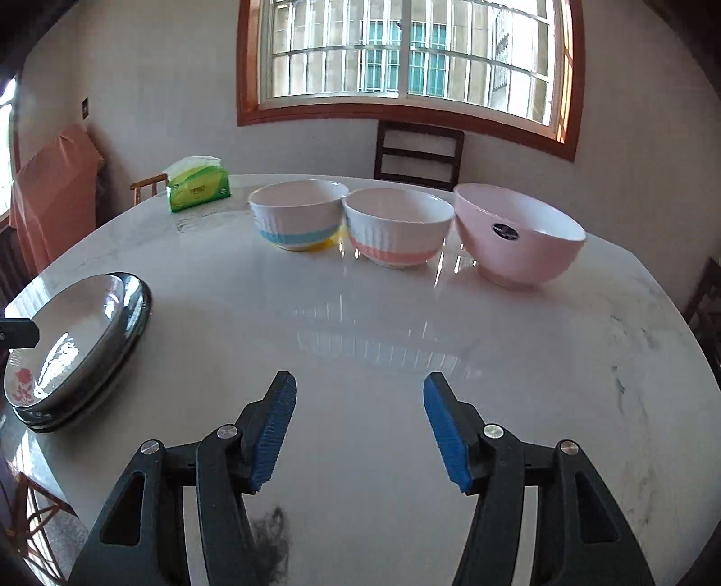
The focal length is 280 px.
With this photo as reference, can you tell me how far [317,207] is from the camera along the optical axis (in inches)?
10.11

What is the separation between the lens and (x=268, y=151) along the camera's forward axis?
1.109 meters

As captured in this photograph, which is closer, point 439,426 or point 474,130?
point 439,426

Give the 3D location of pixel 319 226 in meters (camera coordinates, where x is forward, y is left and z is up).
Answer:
(0.274, 0.041, 0.081)

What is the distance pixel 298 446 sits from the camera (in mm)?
138

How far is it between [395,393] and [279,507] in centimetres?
9.9

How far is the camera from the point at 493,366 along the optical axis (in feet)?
0.609

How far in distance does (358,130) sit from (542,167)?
0.780 meters

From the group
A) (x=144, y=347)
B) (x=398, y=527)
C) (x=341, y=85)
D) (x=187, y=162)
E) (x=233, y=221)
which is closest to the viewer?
(x=398, y=527)

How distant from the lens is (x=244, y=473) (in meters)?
0.062

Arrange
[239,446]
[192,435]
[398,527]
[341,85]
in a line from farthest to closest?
[341,85], [192,435], [398,527], [239,446]

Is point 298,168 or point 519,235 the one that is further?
point 298,168

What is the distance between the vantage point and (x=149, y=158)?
1219 millimetres

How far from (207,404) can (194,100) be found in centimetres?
161.7

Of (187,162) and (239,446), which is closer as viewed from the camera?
(239,446)

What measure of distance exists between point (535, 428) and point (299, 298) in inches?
8.44

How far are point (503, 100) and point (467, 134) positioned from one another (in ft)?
1.177

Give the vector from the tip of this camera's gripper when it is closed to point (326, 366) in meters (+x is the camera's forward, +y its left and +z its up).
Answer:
(0.055, 0.024, -0.004)

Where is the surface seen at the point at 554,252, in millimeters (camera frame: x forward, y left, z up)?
(191, -167, 46)

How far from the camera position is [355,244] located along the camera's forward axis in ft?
0.880

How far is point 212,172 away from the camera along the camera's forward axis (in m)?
0.449

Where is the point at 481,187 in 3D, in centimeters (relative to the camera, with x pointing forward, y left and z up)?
(28.8, -14.7, 14.2)

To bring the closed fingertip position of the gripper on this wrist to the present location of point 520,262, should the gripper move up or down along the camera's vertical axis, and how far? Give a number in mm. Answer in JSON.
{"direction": "up", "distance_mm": 75}

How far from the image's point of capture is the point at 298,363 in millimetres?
185

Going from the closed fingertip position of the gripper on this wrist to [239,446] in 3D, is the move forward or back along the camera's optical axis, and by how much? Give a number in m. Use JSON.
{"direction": "back", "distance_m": 0.059}

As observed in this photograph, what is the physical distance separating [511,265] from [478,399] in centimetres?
12.7

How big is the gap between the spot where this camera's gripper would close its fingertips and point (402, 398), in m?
0.050
